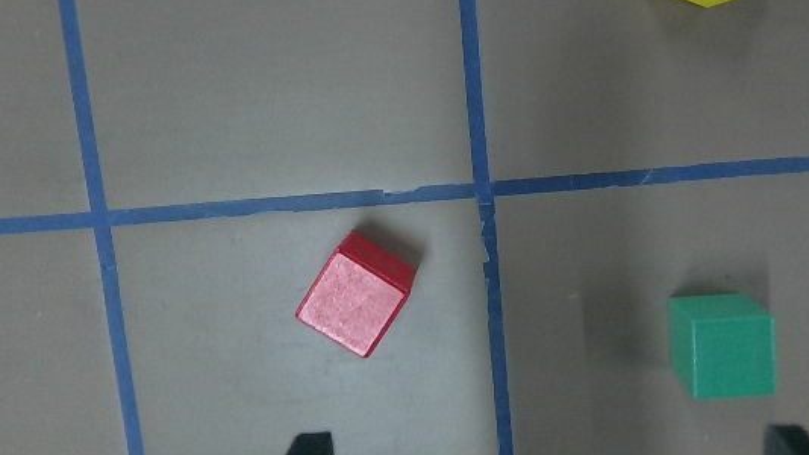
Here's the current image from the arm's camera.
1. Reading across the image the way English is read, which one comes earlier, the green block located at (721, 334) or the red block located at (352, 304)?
The red block
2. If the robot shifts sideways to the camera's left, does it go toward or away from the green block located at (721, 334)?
Away from
